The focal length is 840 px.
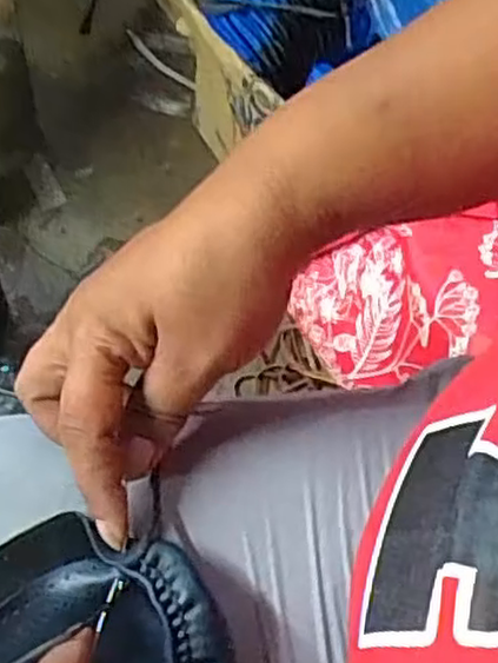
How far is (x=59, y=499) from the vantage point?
308mm

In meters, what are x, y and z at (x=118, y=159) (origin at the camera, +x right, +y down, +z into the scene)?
(-0.146, -0.190, 0.959)

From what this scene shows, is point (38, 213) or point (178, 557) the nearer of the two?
point (178, 557)

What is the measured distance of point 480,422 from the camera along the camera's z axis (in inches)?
9.33

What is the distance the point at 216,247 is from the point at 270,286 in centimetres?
2.2

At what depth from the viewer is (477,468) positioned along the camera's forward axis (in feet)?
0.723

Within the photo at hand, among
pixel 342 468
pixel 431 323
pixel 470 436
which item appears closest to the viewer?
pixel 470 436

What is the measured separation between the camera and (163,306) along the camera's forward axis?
0.928 ft

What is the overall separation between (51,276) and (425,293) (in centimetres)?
49.3

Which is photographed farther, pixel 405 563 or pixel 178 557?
pixel 178 557

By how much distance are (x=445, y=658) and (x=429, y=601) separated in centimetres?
1.6

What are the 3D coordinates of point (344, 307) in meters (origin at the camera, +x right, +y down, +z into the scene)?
(0.064, -0.015, 0.571)

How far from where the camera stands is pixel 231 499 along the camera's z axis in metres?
0.312

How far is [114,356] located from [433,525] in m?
0.124

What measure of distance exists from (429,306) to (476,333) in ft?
0.124

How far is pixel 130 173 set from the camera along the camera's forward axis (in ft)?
3.117

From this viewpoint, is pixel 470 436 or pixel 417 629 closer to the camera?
pixel 417 629

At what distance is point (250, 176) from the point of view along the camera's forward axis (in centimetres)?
28.8

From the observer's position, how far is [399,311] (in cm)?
53.9

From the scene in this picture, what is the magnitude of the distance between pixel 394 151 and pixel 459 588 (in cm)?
14.5

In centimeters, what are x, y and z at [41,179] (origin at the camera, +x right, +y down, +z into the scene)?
(-22.9, -16.7, 94.4)

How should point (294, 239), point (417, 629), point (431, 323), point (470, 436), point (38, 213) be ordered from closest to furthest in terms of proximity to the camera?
point (417, 629) < point (470, 436) < point (294, 239) < point (431, 323) < point (38, 213)

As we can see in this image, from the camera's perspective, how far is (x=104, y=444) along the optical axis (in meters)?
0.288
